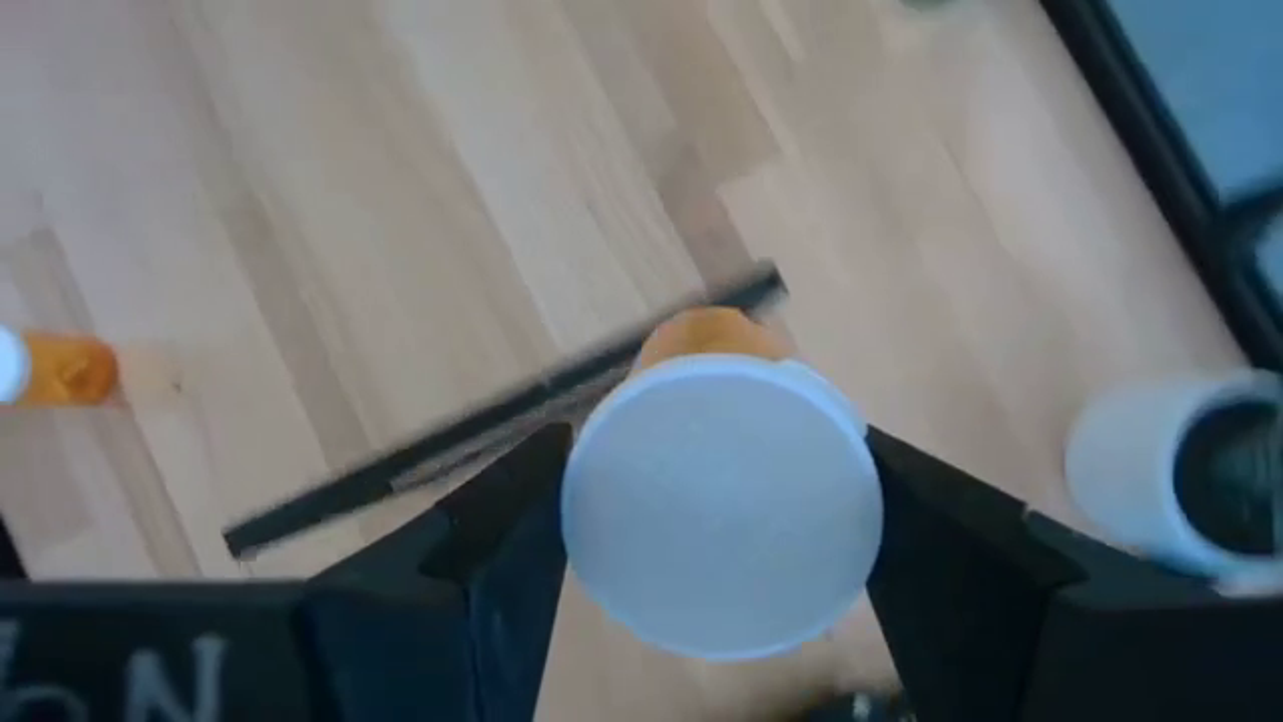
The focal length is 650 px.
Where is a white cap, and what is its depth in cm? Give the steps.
Pixel: (716, 500)
Edge pixels: (602, 403), (856, 599)
Apparent size = √((856 - 602)² + (599 - 403)²) = 321 px
Real size ≈ 4.4 cm
Distance = focal length · real size / apparent size = 650 · 4.4 / 321 = 8.9 cm
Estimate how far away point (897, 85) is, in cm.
41.9
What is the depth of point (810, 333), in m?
0.402
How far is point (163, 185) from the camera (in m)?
0.409
